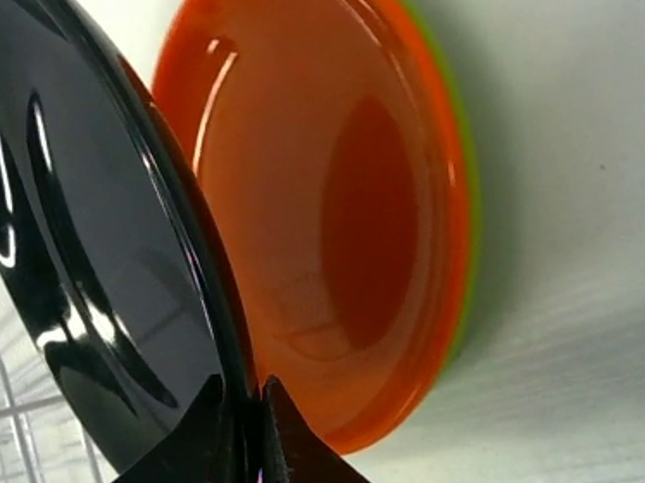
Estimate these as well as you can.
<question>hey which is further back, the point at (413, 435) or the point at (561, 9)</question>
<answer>point at (413, 435)</answer>
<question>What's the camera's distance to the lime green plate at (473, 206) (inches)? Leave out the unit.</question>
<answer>6.9</answer>
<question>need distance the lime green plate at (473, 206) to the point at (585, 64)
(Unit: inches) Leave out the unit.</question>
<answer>1.6</answer>
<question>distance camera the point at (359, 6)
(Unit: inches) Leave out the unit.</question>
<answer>6.8</answer>
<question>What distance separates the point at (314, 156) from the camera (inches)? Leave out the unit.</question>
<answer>8.0</answer>
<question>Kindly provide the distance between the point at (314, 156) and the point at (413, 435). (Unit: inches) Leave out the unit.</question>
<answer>3.5</answer>
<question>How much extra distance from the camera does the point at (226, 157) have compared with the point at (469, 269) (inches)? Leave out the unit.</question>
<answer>2.7</answer>
